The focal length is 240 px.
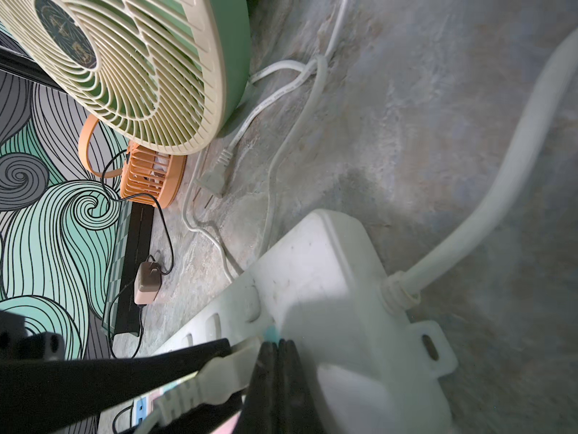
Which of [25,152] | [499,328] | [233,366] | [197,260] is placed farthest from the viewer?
[25,152]

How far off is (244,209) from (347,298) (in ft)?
0.45

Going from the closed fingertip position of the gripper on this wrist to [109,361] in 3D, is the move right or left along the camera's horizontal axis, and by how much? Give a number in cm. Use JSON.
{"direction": "left", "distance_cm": 6.8}

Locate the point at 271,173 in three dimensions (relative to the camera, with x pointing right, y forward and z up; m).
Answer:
(-0.014, 0.184, 0.031)

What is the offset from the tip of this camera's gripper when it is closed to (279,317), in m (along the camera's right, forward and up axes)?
(0.002, 0.015, 0.007)

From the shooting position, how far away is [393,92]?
122 millimetres

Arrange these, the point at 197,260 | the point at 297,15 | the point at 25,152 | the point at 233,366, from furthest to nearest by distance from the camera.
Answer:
1. the point at 25,152
2. the point at 197,260
3. the point at 297,15
4. the point at 233,366

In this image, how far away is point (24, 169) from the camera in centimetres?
49.8

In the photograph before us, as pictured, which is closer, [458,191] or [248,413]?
[248,413]

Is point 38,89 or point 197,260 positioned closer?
point 197,260

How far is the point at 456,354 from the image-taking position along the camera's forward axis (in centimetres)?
9.1

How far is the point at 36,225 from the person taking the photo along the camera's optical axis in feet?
1.66

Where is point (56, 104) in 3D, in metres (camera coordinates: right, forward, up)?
(-0.555, 0.537, 0.249)

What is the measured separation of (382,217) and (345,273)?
1.56 inches

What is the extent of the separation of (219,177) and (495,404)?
0.23 metres

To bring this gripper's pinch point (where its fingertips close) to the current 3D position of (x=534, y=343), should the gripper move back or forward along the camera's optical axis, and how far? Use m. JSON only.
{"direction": "back", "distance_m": 0.018}

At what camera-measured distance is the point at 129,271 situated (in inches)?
15.70

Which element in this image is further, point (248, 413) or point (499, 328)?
point (499, 328)

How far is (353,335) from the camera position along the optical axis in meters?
0.08

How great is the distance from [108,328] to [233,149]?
355 mm

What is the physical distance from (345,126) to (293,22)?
4.66 inches

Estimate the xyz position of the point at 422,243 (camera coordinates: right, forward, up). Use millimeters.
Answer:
(53, 102, -10)

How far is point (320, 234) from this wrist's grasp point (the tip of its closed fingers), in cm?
4.7

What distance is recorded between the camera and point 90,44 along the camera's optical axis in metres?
0.17

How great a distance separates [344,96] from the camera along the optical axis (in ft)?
0.47

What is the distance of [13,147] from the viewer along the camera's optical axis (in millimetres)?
488

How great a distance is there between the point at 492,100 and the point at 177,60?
177mm
